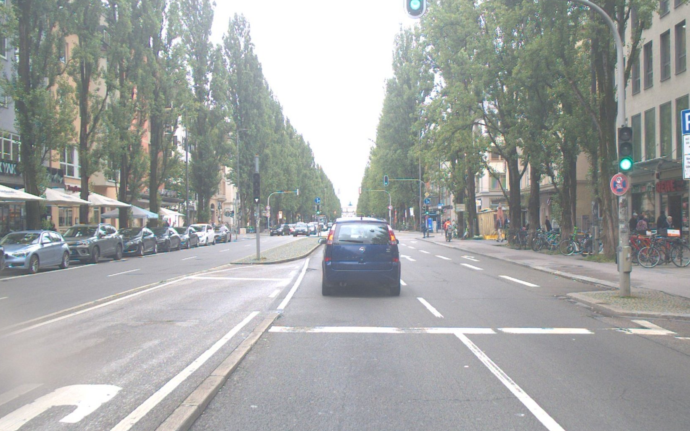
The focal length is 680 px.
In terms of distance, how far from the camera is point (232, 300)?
13259 millimetres

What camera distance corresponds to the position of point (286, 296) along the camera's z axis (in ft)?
46.0

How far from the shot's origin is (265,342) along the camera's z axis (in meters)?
8.70

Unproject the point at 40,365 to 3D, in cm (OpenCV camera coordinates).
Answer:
(-310, 146, 700)

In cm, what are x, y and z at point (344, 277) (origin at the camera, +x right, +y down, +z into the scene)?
(-1, 118, 1359)

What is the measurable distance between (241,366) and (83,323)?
4.11 metres

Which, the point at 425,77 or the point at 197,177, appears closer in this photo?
the point at 425,77

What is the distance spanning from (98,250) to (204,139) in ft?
146

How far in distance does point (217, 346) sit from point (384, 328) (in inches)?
105

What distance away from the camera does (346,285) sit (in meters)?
13.7

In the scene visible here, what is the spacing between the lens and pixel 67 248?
26.0 meters

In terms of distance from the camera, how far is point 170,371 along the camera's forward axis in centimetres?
670

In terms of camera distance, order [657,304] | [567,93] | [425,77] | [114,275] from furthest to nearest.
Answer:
[425,77], [567,93], [114,275], [657,304]

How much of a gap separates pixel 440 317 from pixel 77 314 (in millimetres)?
5874

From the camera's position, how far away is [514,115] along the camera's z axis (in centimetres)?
3814

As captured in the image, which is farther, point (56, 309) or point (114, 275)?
point (114, 275)

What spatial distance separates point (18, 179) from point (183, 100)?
57.1ft

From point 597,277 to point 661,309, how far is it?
288 inches

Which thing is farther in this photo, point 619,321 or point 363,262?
point 363,262

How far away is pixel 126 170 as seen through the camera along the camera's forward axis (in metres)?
49.4

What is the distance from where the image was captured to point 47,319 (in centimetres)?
1035

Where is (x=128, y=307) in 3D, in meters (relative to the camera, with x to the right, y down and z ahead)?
(-3.79, 1.54, 11.98)

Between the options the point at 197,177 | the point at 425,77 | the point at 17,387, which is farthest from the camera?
the point at 197,177
